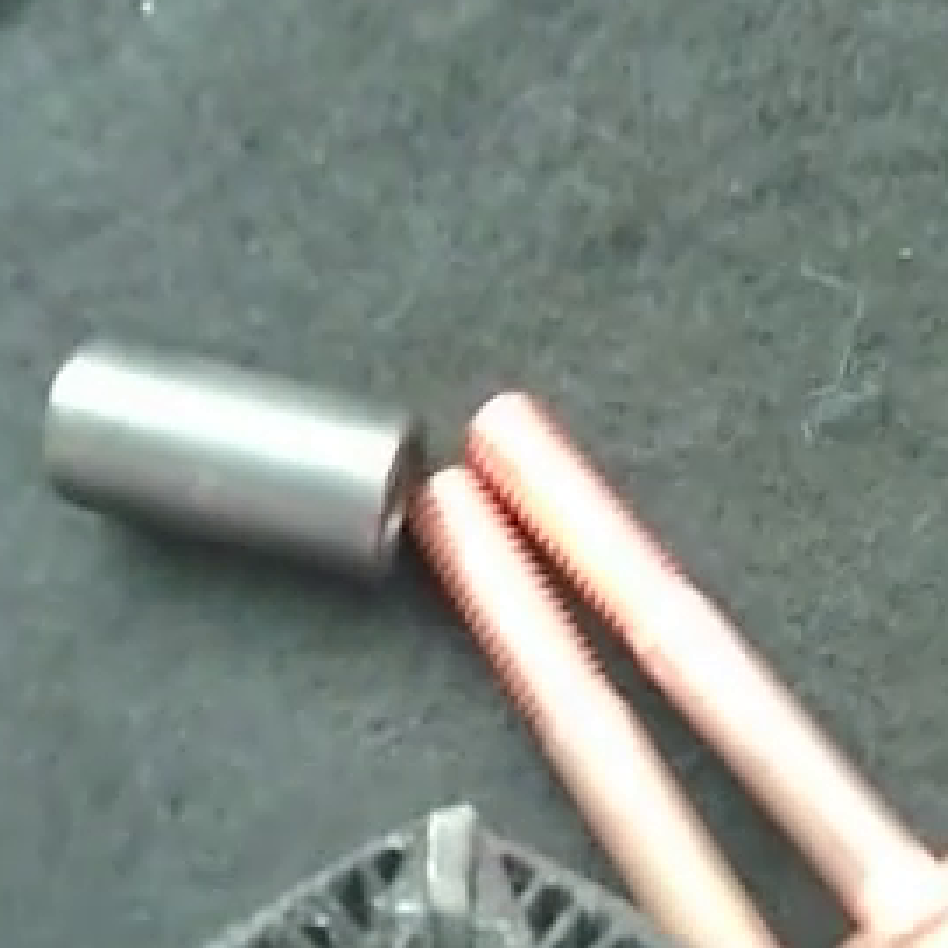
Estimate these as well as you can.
Pushing the sleeve @ 229,460 in a straight line until it touches the bolts @ 722,683: which way does the sleeve @ 229,460 travel in the camera's view, left or right?
1: right
2: left
1
Hooking the sleeve @ 229,460 and towing it rightward across the picture would take it which way, away from the centre or toward the centre?
1: away from the centre
2: toward the centre
2
